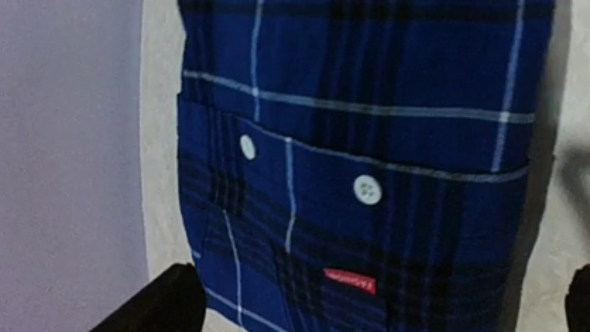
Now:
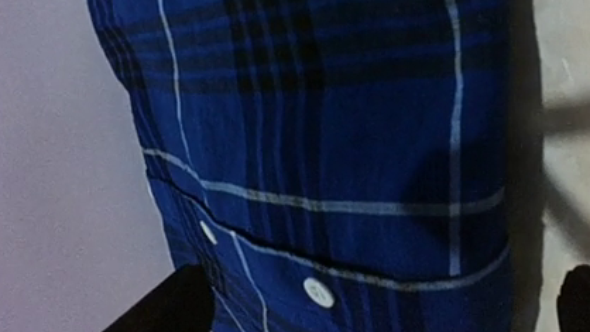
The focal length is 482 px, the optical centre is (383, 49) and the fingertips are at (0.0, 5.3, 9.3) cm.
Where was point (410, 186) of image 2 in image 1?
[472, 95]
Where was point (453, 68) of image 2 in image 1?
[515, 18]
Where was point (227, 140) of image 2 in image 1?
[305, 57]
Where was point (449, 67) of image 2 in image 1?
[512, 16]
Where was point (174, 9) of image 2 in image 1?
out of view
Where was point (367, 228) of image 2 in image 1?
[428, 129]
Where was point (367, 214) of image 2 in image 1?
[432, 117]
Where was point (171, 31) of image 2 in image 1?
out of view
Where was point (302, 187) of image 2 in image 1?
[374, 96]
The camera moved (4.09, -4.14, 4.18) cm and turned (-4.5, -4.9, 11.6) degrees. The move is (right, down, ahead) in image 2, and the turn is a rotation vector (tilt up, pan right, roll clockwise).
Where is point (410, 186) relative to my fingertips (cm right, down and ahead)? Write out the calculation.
Same point in image 1: (472, 95)
Lens distortion: small
Without the rotation = (472, 95) rotated by (4.5, 4.9, -11.6) degrees = (519, 34)
Parallax in y = 34 - 186 = -152 px
Pixels from centre = 34 - 49 = -15 px
Depth = (focal length * move down - pixels from centre * move ahead) / parallax = (482 * (-4.14) - (-15) * 4.18) / (-152) = (-1995.48 - (-62.7)) / (-152) = -1932.78 / (-152) = 12.7 cm
Right of the camera = (x - centre x) * depth / focal length = (410 - 383) * 12.7 / 482 = 0.7 cm
Down from the camera = (y - centre y) * depth / focal length = (186 - 49) * 12.7 / 482 = 3.6 cm
Offset = (right, down, depth) - fingertips = (0.7, 3.6, 12.7) - (0.0, 5.3, 9.3) = (0.7, -1.7, 3.4) cm
Between the fingers? no
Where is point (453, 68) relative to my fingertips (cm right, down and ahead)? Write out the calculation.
Same point in image 1: (515, 18)
Lens distortion: small
Without the rotation = (515, 18) rotated by (4.5, 4.9, -11.6) degrees = (549, -53)
Parallax in y = -53 - 68 = -121 px
Pixels from centre = -53 - 49 = -102 px
Depth = (focal length * move down - pixels from centre * move ahead) / parallax = (482 * (-4.14) - (-102) * 4.18) / (-121) = (-1995.48 - (-426.36)) / (-121) = -1569.12 / (-121) = 13.0 cm
Right of the camera = (x - centre x) * depth / focal length = (453 - 383) * 13.0 / 482 = 1.9 cm
Down from the camera = (y - centre y) * depth / focal length = (68 - 49) * 13.0 / 482 = 0.5 cm
Offset = (right, down, depth) - fingertips = (1.9, 0.5, 13.0) - (0.0, 5.3, 9.3) = (1.9, -4.8, 3.7) cm
Between the fingers? no
